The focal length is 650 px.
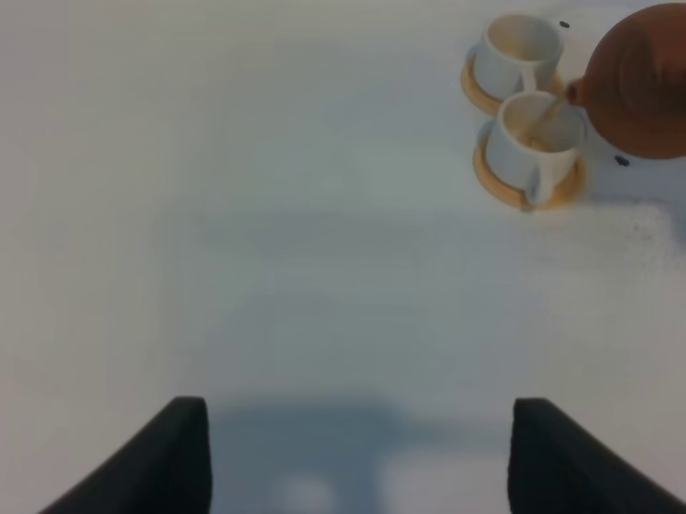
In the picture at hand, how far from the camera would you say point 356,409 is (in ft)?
1.108

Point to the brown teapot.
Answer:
[643, 85]

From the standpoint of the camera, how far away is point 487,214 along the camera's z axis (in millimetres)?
408

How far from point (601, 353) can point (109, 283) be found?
0.907ft

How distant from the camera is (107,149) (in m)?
0.423

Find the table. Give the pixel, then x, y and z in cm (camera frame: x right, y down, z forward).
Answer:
(269,214), at (-4.4, -2.4, 40.1)

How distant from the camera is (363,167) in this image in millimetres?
424

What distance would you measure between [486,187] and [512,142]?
0.040 metres

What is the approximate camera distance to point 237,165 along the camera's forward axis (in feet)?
1.380

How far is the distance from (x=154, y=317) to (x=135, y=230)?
0.199 feet

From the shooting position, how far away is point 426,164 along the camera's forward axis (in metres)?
0.428

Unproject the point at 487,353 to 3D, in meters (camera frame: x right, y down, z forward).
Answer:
(0.080, 0.055, 0.358)

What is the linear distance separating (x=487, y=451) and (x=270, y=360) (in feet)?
0.395

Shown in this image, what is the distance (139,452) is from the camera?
0.101 meters

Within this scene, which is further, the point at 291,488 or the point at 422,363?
the point at 422,363

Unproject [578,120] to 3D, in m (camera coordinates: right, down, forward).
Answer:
(0.145, -0.082, 0.403)

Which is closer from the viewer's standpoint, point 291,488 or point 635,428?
point 291,488

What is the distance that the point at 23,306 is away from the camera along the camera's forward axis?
361 millimetres

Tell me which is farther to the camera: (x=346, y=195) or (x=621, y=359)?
(x=346, y=195)
